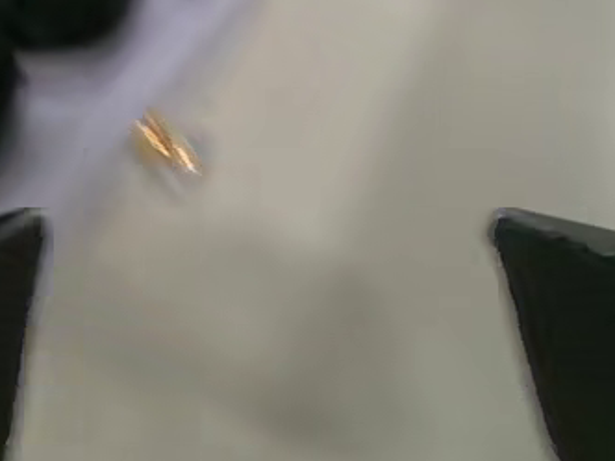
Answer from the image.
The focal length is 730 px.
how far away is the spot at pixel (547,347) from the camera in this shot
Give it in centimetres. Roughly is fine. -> 9 centimetres
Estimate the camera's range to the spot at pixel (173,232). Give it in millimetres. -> 197 millimetres
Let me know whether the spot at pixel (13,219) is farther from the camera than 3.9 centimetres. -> yep
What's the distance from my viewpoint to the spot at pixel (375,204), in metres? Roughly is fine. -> 0.23 metres
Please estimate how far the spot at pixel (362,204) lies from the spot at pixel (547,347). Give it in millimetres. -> 134 millimetres
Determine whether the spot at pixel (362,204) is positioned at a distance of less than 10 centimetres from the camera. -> nope
